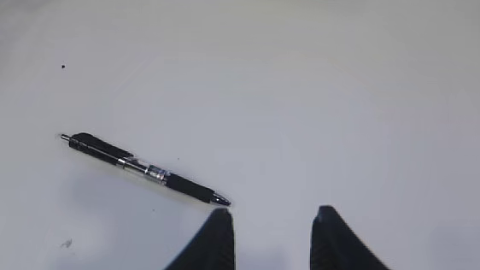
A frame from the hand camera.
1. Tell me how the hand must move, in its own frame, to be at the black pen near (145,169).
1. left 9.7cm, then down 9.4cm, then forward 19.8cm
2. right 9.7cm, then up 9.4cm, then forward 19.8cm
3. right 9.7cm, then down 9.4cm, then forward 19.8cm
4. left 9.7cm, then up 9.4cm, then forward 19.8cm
1.
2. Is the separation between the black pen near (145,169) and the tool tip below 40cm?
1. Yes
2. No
1.
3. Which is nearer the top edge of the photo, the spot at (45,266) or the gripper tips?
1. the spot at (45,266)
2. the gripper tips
2.
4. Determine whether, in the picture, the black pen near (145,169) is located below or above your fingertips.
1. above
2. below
1.
